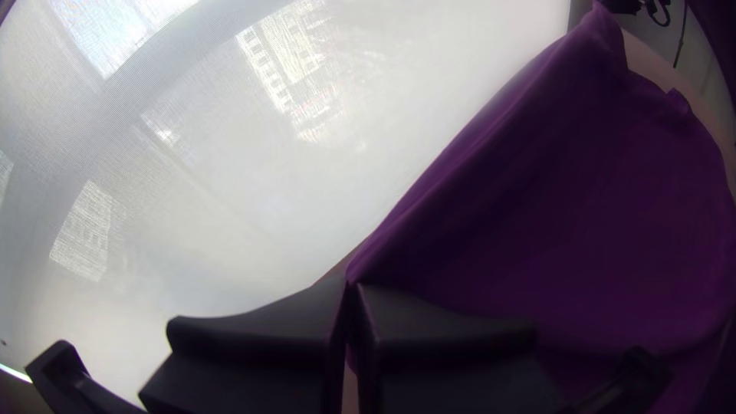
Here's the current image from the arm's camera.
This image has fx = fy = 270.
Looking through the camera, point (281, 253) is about 25 cm away.
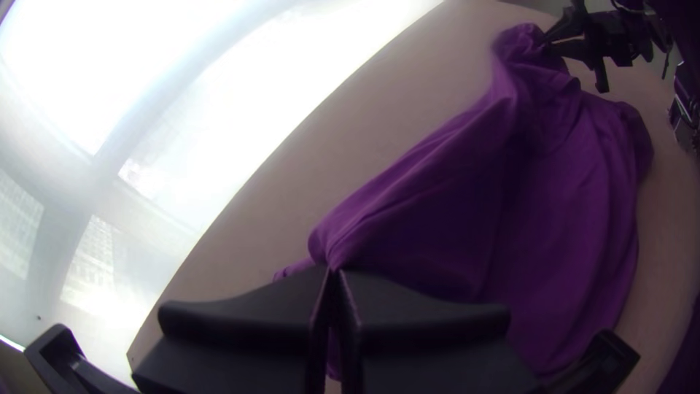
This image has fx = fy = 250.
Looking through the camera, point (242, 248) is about 30 cm away.
